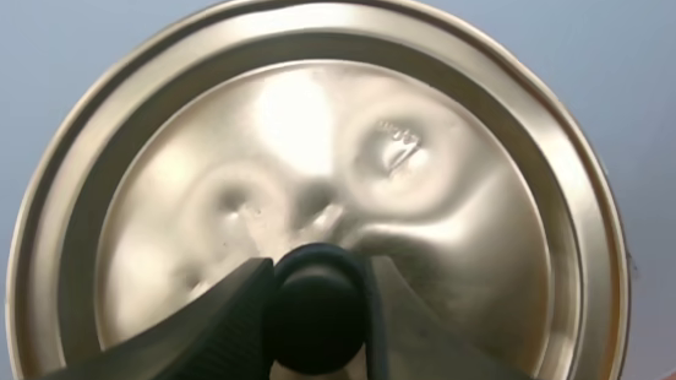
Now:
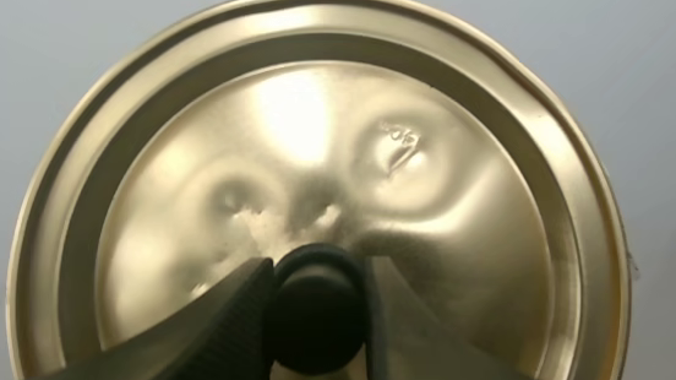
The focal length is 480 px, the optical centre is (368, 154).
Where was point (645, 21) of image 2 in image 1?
out of view
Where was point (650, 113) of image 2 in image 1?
[609, 19]
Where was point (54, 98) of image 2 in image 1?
out of view
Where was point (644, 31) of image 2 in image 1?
out of view
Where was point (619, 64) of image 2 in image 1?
out of view
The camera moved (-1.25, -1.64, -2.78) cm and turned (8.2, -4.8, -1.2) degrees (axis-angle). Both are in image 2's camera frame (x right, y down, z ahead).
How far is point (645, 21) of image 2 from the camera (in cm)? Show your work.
In image 1: out of view, so can't triangulate
Depth ≈ 40.9 cm
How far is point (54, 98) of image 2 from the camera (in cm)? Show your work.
In image 1: out of view, so can't triangulate
Depth ≈ 41.1 cm
